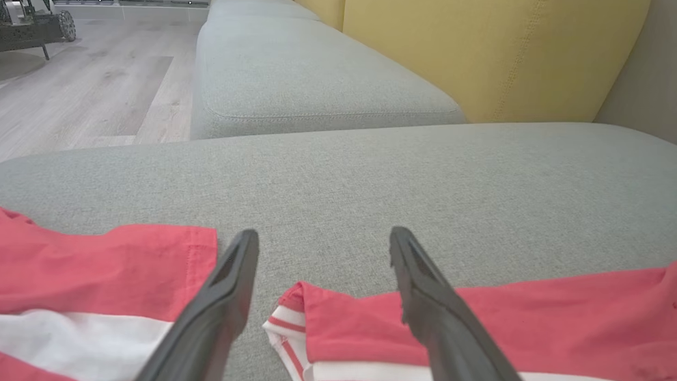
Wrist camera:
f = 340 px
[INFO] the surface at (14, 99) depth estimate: 135.5 centimeters
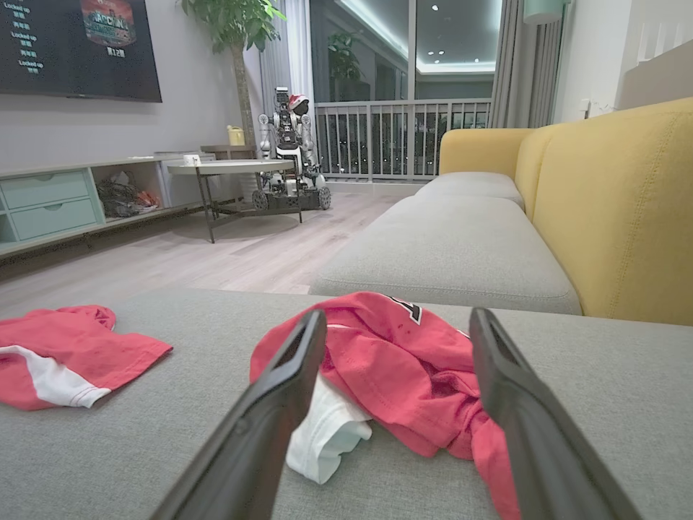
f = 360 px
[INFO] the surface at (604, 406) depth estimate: 28.7 centimeters
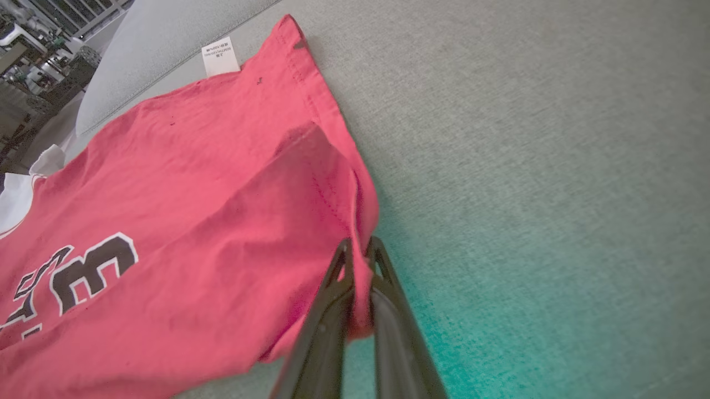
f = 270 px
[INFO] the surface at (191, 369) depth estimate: 11.6 centimeters
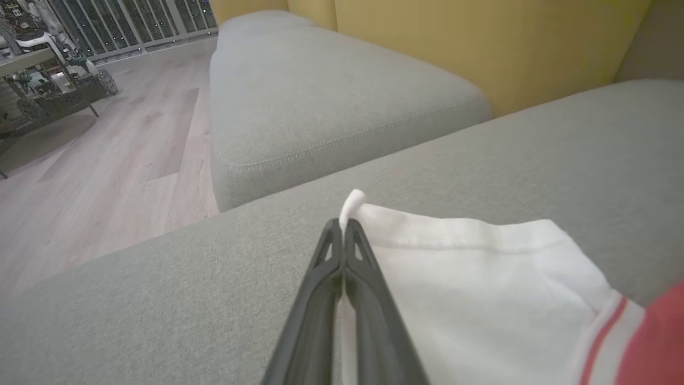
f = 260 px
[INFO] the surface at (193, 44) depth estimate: 303.1 centimeters
